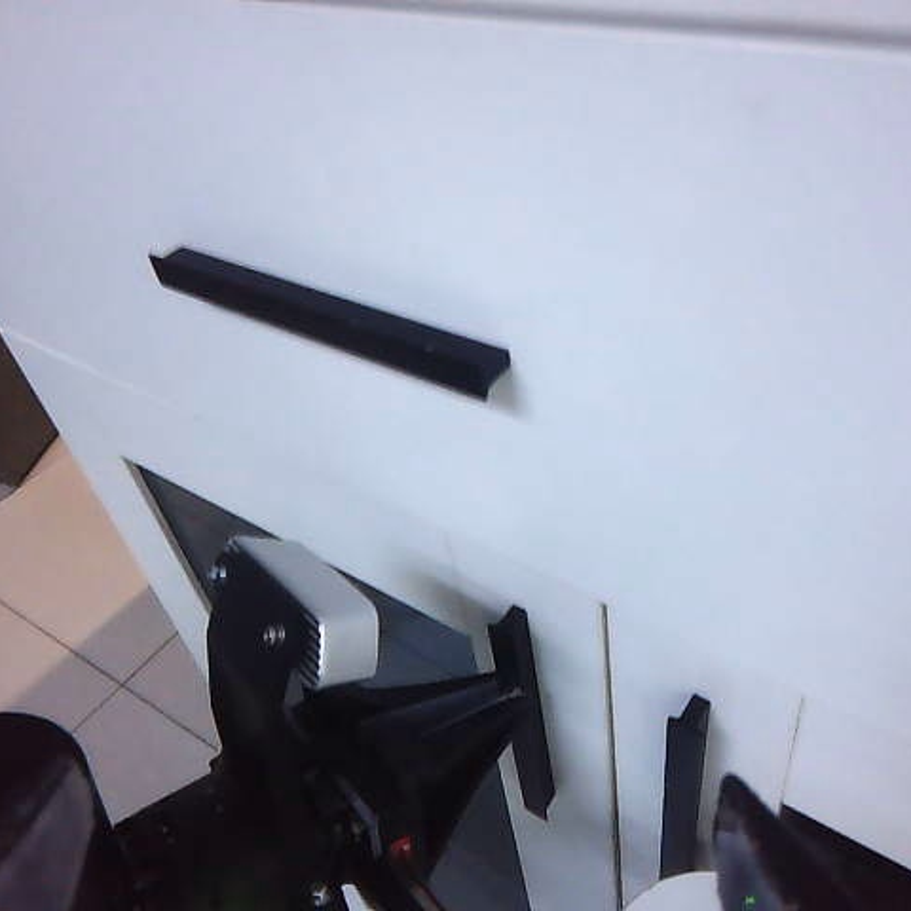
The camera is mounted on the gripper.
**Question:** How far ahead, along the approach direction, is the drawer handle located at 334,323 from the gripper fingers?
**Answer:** Approx. 18.7 cm

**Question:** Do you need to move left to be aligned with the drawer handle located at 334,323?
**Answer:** Yes

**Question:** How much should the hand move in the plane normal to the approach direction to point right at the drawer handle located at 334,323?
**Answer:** 3.9 cm to the left, 2.4 cm down

